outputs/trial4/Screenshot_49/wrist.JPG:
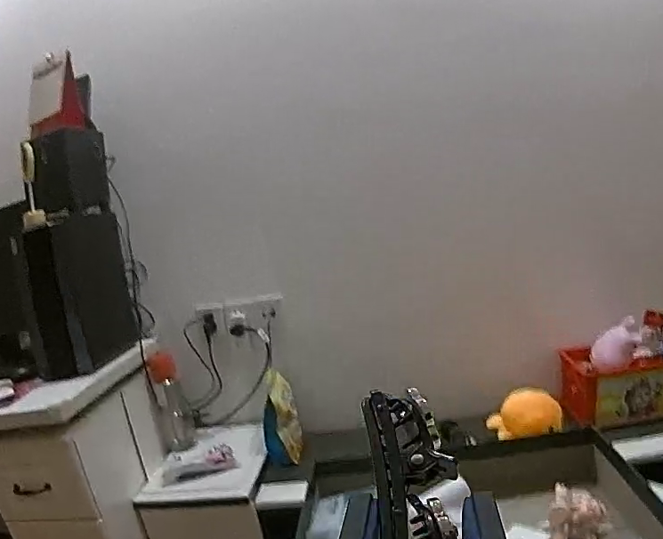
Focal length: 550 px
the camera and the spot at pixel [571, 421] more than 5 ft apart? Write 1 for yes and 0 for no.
0
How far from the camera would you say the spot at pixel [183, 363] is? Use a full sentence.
From where the picture was taken, the spot at pixel [183, 363] is about 4.8 ft away.
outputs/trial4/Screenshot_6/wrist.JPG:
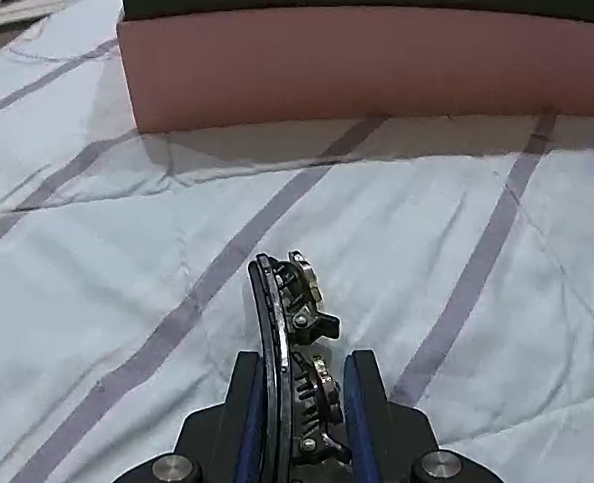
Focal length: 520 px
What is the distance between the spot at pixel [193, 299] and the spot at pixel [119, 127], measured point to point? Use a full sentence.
A string stretched from the spot at pixel [193, 299] to the spot at pixel [119, 127] would measure 0.3 ft.
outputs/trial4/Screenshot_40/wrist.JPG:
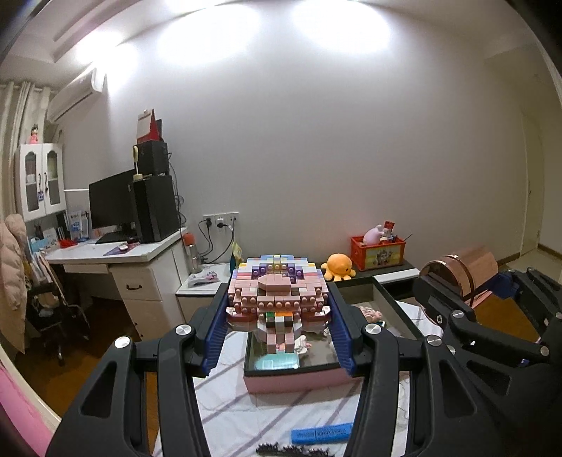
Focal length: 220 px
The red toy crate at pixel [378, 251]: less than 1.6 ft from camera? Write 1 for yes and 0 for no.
0
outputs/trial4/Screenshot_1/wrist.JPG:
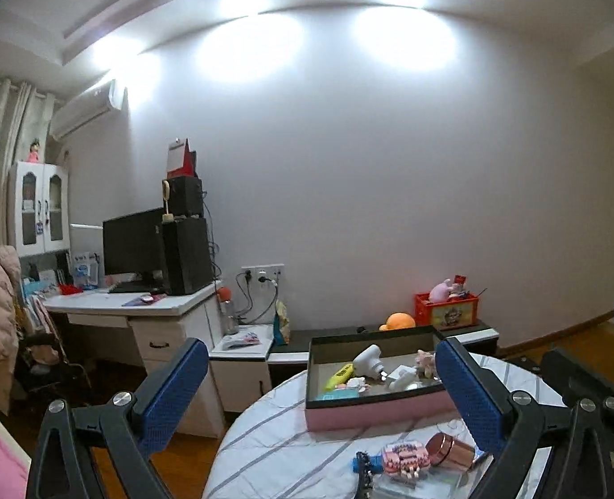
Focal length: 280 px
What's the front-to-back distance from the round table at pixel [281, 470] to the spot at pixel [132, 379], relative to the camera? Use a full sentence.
The spot at pixel [132, 379] is more remote from the camera than the round table at pixel [281, 470] by 4.4 ft.
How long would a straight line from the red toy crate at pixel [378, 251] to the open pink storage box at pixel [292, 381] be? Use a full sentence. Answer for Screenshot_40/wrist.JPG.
distance from the red toy crate at pixel [378, 251] to the open pink storage box at pixel [292, 381] is roughly 3.7 ft
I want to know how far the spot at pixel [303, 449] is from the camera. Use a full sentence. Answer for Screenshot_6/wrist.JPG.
The spot at pixel [303, 449] sits 0.3 ft from the camera.
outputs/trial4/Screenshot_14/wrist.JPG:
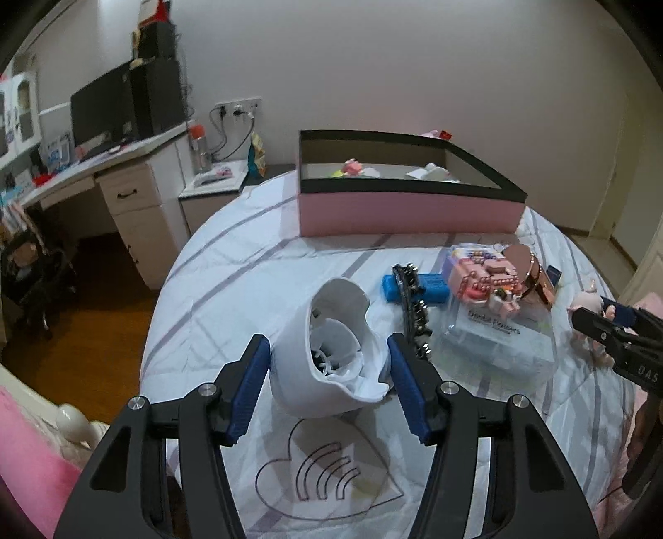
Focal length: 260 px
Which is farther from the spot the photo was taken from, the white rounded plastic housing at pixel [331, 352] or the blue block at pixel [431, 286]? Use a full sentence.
Depth comparison of the white rounded plastic housing at pixel [331, 352] and the blue block at pixel [431, 286]: the farther is the blue block.
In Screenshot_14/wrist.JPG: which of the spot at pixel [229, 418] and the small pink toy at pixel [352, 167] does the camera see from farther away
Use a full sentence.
Of the spot at pixel [229, 418] and the small pink toy at pixel [352, 167], the one farther from the camera is the small pink toy at pixel [352, 167].
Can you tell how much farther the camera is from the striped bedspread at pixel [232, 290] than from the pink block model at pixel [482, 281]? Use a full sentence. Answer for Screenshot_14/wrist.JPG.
With the pink block model at pixel [482, 281] set to zero depth, the striped bedspread at pixel [232, 290] sits at 0.2 ft.
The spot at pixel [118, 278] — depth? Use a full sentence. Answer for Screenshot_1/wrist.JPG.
The distance between the lens and the spot at pixel [118, 278] is 5.1 ft.
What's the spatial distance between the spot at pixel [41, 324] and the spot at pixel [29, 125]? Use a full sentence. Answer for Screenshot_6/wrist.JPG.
The actual distance between the spot at pixel [41, 324] and the spot at pixel [29, 125] is close to 0.3 ft.
